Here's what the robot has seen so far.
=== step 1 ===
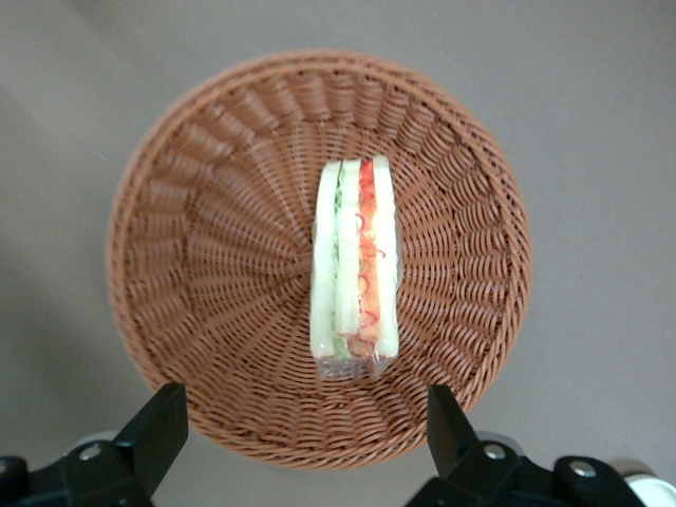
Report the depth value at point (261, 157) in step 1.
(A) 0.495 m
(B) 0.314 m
(B) 0.314 m
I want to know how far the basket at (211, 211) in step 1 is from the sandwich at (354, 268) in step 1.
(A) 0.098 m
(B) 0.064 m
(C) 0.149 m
(C) 0.149 m
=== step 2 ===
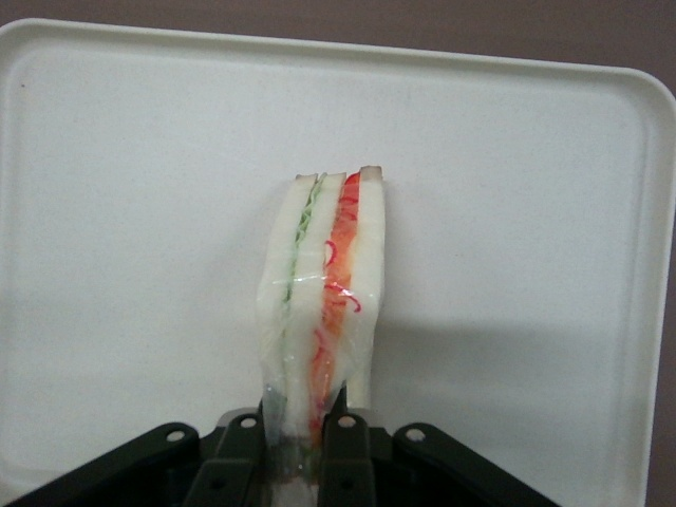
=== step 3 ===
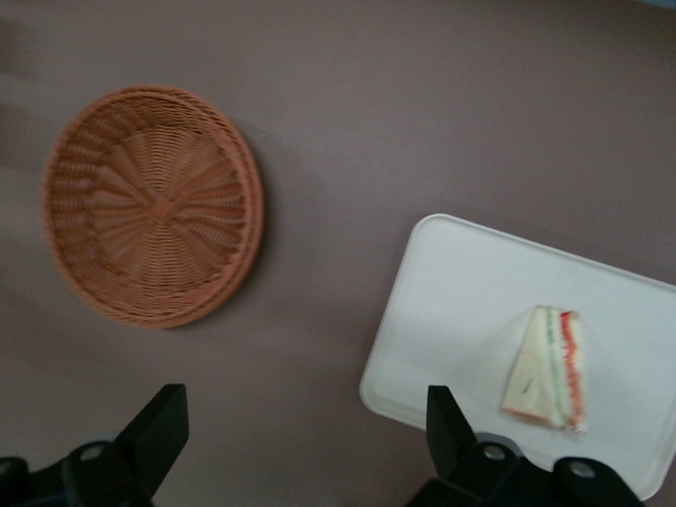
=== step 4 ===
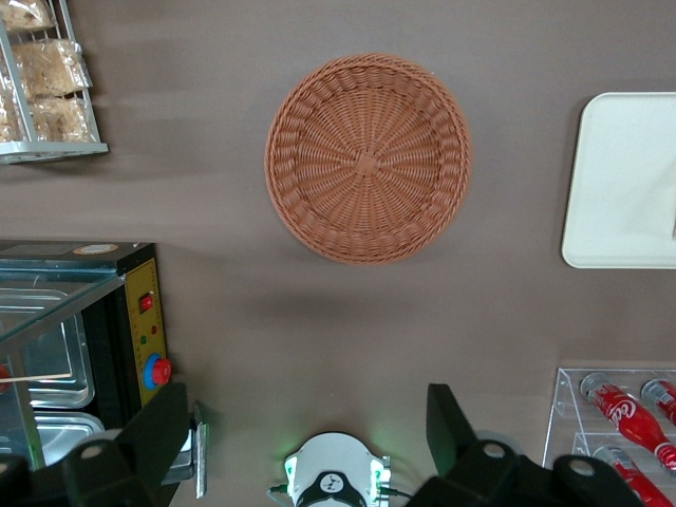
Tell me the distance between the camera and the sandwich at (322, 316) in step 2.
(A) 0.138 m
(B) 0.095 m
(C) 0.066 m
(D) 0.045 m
(A) 0.138 m
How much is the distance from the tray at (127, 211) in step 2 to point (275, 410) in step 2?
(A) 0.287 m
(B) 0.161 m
(B) 0.161 m
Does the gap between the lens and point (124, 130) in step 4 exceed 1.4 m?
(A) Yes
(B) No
(B) No
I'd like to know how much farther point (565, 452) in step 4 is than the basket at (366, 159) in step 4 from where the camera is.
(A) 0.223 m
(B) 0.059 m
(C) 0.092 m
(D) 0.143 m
(D) 0.143 m
